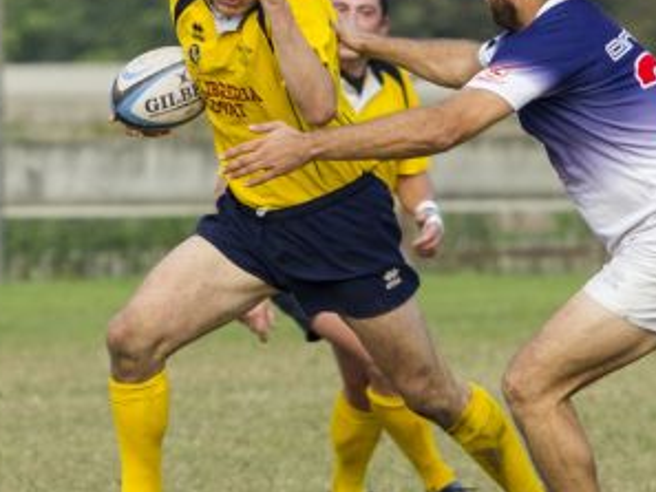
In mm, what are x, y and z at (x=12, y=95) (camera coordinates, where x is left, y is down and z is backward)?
(2781, -1323, -48288)

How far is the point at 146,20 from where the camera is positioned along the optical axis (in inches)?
1785

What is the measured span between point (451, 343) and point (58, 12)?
16986 millimetres

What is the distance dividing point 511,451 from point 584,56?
2.83m

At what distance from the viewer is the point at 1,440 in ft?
82.3

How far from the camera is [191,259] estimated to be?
55.9 feet

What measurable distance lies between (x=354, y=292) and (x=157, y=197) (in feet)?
88.2

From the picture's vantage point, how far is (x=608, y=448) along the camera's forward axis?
79.4 ft

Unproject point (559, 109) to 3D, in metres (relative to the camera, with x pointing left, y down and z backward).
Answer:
(-0.64, -0.38, -15.12)

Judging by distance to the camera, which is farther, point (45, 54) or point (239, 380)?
point (45, 54)

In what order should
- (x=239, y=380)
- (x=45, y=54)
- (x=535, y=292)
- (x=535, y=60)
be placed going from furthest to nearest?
1. (x=45, y=54)
2. (x=535, y=292)
3. (x=239, y=380)
4. (x=535, y=60)

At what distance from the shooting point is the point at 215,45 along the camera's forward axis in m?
16.8

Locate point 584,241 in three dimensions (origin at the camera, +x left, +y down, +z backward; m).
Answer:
(-2.16, -0.04, -46.12)

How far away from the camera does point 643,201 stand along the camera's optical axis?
15187 millimetres

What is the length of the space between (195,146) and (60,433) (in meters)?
18.4

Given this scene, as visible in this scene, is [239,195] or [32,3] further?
[32,3]

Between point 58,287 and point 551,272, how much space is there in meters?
5.09

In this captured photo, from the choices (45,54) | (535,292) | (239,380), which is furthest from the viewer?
(45,54)

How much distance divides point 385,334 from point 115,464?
6282 mm

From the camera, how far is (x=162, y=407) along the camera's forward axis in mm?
17050

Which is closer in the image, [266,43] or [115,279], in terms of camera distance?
[266,43]

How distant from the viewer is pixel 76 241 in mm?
44590

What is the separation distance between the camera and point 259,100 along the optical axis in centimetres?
1677
